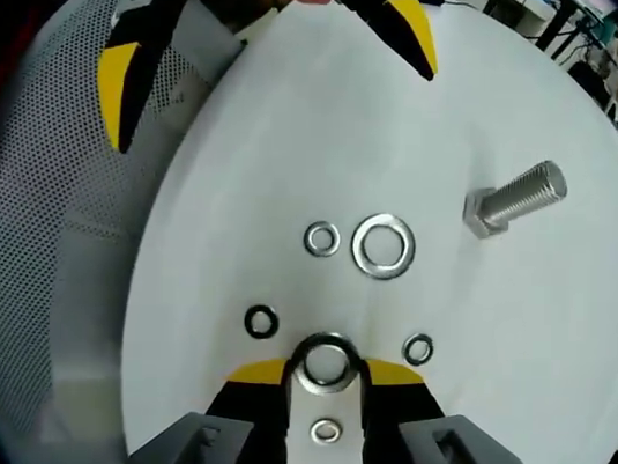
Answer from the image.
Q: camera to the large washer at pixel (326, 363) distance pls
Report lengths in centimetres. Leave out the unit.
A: 11.7
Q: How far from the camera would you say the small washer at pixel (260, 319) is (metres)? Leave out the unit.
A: 0.124
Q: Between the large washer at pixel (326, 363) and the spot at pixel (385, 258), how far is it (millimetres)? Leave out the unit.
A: 65
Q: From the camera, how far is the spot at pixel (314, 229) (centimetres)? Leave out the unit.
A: 13.2
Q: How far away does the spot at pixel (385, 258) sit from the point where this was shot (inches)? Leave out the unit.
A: 5.0
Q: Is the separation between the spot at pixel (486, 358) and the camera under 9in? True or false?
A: true
